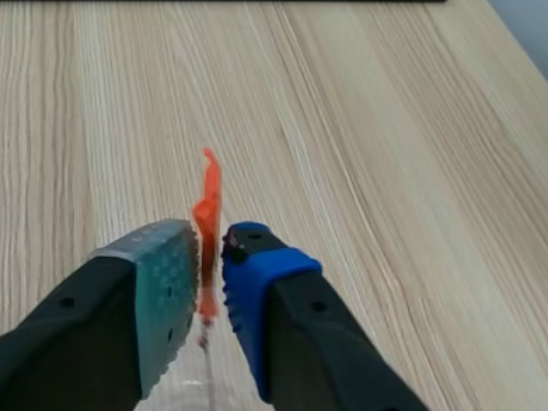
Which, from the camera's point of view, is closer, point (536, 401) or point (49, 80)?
point (536, 401)

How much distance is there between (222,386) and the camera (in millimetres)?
287

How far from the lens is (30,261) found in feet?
1.03

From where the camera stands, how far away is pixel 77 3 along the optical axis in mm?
456

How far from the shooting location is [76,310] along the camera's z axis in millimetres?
83

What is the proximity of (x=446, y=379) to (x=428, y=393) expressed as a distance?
0.01 m

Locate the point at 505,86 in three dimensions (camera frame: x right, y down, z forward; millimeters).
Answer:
(198, -102, 477)

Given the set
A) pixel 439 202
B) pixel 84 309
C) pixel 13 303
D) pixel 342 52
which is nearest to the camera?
pixel 84 309

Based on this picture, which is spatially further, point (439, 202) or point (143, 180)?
point (439, 202)

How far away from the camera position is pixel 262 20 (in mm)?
479

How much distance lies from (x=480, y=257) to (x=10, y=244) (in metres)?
0.30

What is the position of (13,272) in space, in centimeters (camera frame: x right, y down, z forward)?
(-14.9, 3.9, 30.8)

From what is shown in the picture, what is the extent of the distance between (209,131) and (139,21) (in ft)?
0.43

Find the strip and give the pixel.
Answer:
(209, 225)

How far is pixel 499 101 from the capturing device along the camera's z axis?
18.28 inches

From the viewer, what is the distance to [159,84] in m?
0.41

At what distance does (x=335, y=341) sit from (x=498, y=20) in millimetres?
539

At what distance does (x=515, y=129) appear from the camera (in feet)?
1.47
